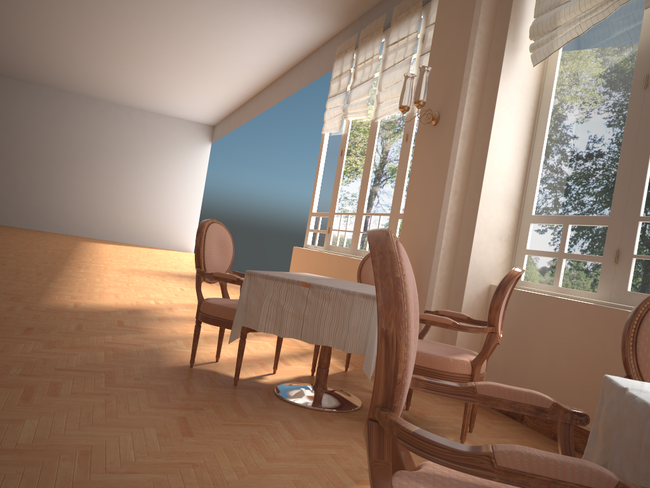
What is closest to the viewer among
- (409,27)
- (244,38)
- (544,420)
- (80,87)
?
(544,420)

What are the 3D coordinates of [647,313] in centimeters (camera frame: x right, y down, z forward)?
(105, 20, 182)

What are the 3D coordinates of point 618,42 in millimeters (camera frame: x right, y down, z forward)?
(1769, -1256, 3392)

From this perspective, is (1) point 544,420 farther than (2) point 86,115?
No

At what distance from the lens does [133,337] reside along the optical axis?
4.06 metres

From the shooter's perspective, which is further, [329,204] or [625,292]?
[329,204]

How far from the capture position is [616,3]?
10.4ft

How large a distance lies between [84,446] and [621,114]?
3.27 metres

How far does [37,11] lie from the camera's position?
9503 millimetres

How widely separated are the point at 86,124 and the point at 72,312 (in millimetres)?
13194

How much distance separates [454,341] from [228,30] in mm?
6946

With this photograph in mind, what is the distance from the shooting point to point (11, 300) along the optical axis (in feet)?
15.5

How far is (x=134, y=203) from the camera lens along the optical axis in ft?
55.2

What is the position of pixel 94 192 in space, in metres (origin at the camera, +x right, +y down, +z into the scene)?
(-6.72, -1.69, 16.39)

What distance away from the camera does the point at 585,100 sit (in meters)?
3.57

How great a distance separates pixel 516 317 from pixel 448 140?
133cm

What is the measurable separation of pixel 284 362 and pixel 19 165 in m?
14.5

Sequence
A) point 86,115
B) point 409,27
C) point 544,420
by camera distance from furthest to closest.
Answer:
point 86,115 → point 409,27 → point 544,420

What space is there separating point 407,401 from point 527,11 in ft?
9.01

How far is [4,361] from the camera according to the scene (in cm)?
297

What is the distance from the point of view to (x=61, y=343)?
3556mm

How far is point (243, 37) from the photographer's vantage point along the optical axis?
9121 millimetres

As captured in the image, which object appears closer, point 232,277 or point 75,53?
point 232,277
